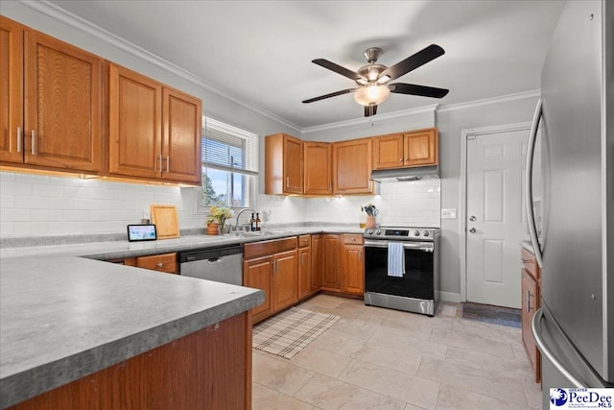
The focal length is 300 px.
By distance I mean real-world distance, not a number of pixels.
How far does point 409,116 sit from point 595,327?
3966 mm

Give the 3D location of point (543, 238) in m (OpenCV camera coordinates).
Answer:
(0.90, 0.13, 1.14)

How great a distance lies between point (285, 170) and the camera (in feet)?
13.8

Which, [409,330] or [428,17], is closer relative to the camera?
[428,17]

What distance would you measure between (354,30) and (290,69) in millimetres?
854

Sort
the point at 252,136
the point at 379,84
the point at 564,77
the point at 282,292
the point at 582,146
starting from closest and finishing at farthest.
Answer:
the point at 582,146 → the point at 564,77 → the point at 379,84 → the point at 282,292 → the point at 252,136

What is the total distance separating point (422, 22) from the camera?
7.52 ft

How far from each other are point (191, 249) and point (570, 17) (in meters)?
2.44

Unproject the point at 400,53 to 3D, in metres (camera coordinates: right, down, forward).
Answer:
(0.85, -1.38, 2.73)

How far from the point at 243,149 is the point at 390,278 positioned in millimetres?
2524

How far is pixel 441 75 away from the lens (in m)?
3.15

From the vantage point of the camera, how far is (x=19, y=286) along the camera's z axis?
0.90 metres

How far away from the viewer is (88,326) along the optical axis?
1.83ft

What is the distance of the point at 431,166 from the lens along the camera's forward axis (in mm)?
3805

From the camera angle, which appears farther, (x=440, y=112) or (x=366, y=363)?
(x=440, y=112)

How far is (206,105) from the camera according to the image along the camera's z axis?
3381mm

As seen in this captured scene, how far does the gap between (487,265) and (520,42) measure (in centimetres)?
254

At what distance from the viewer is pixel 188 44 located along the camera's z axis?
8.52 ft

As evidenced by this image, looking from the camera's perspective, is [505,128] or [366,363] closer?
[366,363]

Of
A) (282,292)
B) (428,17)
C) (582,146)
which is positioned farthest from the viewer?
(282,292)

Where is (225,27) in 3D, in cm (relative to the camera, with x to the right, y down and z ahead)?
(-64, -140, 236)

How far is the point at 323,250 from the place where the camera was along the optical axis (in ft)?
14.0

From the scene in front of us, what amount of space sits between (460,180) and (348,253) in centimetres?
176
